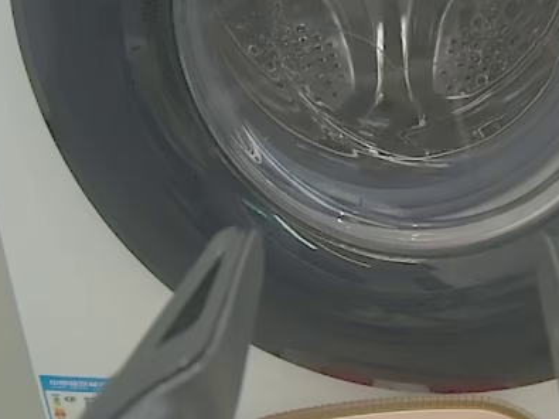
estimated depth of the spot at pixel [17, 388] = 806 mm.
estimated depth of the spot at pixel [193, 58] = 493 mm.
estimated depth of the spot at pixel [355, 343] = 485 mm.
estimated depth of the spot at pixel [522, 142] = 481 mm.
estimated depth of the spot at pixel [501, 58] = 472 mm.
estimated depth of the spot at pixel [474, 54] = 480 mm.
